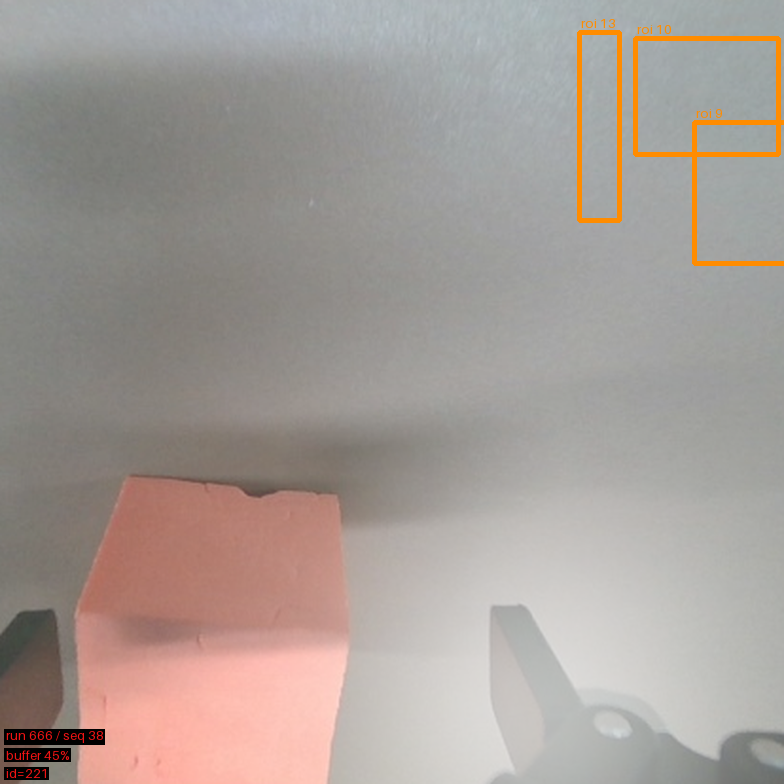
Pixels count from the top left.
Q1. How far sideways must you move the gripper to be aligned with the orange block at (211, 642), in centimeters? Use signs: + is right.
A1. -1.5

